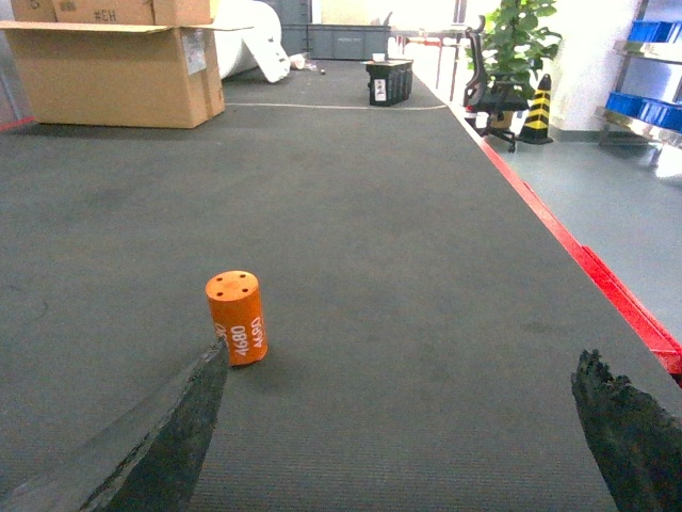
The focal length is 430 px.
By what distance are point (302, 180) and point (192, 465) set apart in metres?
0.786

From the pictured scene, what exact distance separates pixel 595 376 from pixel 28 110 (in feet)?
5.304

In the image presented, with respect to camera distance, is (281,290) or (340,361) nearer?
(340,361)

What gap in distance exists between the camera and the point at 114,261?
0.556 metres

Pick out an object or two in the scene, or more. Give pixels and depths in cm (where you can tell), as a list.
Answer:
- potted plant (513, 54)
- orange cap (238, 319): 36.4 cm
- striped cone (538, 110)

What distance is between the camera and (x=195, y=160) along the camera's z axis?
92.9cm

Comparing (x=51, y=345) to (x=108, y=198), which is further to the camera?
(x=108, y=198)

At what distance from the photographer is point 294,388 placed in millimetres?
376

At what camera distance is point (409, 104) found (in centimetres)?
152.1

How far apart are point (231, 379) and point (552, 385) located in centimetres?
28.9

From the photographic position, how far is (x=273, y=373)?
391 millimetres

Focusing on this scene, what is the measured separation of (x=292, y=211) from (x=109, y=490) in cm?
66.2

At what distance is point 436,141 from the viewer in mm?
1095

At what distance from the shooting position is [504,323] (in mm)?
461

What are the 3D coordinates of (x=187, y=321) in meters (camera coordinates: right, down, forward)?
(-0.171, 0.058, 0.451)

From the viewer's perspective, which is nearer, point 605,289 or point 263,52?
point 605,289

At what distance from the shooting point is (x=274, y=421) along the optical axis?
0.348 m

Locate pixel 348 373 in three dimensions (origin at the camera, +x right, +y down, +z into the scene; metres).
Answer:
(0.000, 0.098, 0.392)
